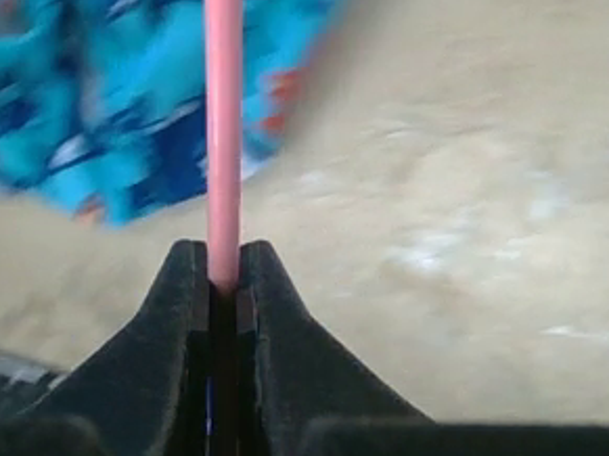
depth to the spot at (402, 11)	30.0 cm
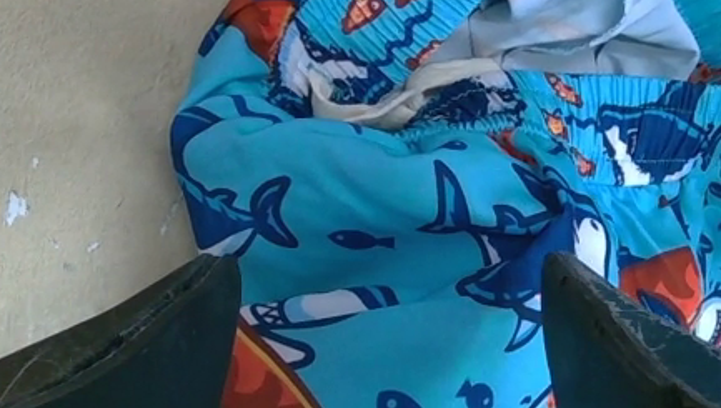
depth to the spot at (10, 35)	18.6 cm
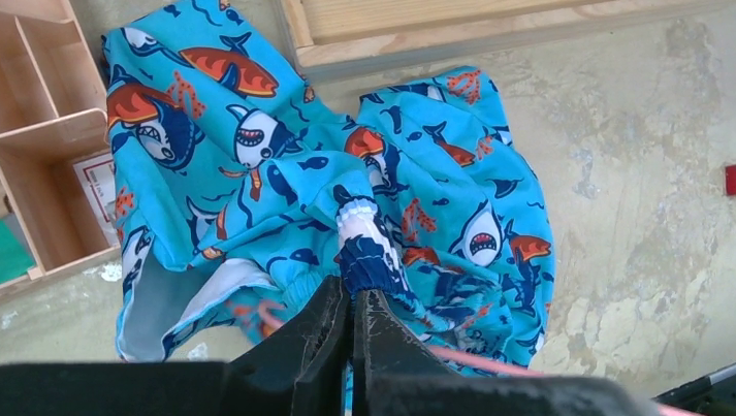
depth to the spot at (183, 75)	33.8 cm
